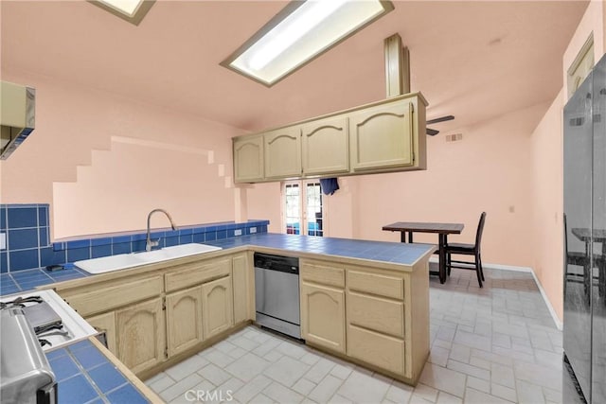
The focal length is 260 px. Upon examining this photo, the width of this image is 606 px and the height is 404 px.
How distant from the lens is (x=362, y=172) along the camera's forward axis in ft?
7.61

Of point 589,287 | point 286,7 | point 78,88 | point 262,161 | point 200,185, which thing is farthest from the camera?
point 200,185

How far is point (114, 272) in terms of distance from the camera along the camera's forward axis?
1631 mm

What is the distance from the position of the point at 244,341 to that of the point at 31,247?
5.52 feet

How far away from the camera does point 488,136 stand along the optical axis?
432 cm

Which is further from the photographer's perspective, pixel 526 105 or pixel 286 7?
pixel 526 105

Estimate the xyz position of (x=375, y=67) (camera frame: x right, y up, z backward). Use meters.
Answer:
(0.68, 1.26, -2.44)

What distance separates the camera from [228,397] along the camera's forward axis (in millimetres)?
1650

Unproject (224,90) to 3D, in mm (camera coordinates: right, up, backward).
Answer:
(-766, 1096, -2549)

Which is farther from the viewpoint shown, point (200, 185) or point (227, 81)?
point (200, 185)

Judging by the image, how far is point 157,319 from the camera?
183cm

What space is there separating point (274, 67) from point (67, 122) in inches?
69.2

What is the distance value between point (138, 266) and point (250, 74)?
1.86 m

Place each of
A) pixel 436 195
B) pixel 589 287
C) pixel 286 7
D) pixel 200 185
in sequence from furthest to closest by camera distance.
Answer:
pixel 436 195 → pixel 200 185 → pixel 286 7 → pixel 589 287

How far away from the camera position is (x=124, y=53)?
185cm

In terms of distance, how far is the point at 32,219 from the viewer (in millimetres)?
1727

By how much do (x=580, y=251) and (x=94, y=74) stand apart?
305 cm

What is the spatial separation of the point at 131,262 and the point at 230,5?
2002mm

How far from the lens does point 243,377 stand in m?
1.85

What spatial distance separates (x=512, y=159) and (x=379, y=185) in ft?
7.20

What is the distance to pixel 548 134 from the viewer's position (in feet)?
9.48

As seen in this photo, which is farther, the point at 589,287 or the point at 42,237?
the point at 42,237

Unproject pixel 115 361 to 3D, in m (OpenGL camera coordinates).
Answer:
(-0.50, -0.43, -0.69)
